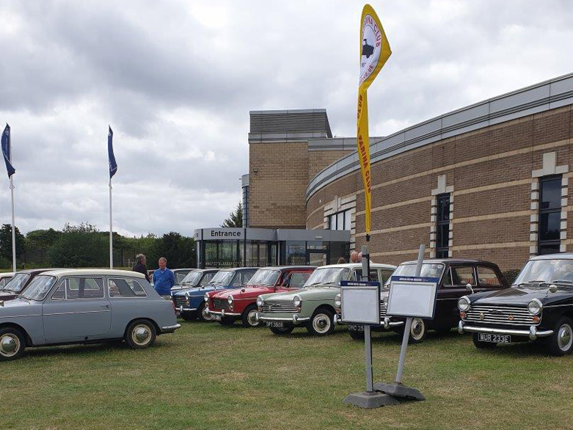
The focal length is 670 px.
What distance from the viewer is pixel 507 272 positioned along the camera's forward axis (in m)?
20.9

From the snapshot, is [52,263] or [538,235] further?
[52,263]

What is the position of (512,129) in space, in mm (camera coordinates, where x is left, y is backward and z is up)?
(-7557, -22266, 2858)

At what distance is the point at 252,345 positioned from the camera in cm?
1341

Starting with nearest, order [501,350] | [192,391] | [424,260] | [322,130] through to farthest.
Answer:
[192,391] → [501,350] → [424,260] → [322,130]

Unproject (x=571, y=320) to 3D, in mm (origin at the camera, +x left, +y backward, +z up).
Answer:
(-4675, -10897, -1724)

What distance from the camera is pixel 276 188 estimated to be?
166 ft

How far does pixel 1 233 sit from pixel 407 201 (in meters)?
62.3

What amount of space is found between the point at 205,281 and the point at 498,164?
1069 centimetres

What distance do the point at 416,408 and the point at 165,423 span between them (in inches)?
107

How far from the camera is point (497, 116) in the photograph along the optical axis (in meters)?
22.8

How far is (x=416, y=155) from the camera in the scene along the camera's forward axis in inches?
1095

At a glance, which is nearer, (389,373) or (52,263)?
(389,373)

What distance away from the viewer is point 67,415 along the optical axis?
24.0 ft

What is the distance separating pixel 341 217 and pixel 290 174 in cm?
1434

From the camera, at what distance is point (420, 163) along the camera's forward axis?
27.5m

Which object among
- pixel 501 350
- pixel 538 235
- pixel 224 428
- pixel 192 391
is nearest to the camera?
pixel 224 428

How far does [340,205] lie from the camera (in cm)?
3619

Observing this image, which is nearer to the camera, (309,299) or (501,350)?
(501,350)

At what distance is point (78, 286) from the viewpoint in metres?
12.7

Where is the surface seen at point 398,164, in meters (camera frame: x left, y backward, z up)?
(-4.89, -29.26, 2.20)

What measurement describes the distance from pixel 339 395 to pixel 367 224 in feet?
6.99

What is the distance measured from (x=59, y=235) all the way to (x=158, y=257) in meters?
23.8
